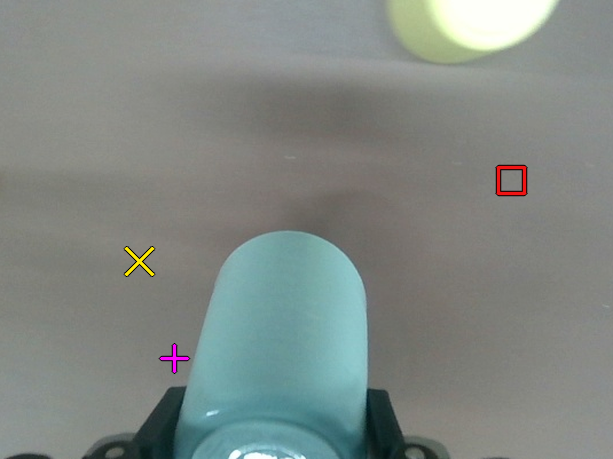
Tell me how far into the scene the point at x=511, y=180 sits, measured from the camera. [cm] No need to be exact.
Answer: 31cm
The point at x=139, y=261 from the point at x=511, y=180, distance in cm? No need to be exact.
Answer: 29cm
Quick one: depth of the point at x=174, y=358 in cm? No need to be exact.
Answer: 39cm
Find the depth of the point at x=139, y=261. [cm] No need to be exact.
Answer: 36cm
